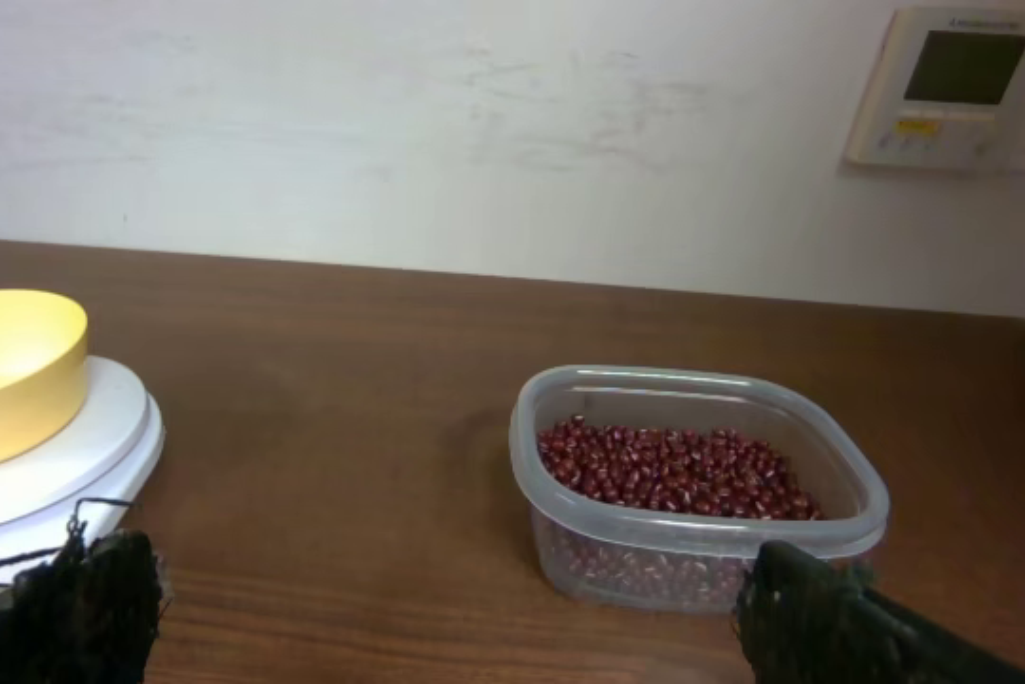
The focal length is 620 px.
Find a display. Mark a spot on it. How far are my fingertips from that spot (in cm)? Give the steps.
Where the fingertips would meet: pixel (456, 567), depth: about 9.5 cm
Display: pixel (967, 65), depth: about 50.3 cm
Forward = object depth - fingertip depth = 50.3 - 9.5 = 40.8 cm
Right of the fingertips: about 42.0 cm
Down from the fingertips: about -26.2 cm
Total distance = sqrt(forward^2 + right^2 + down^2) = sqrt(40.8^2 + 42.0^2 + (-26.2)^2) = 64.1 cm
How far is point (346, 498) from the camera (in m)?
0.344
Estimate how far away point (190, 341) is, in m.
0.482
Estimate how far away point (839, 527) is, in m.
0.245
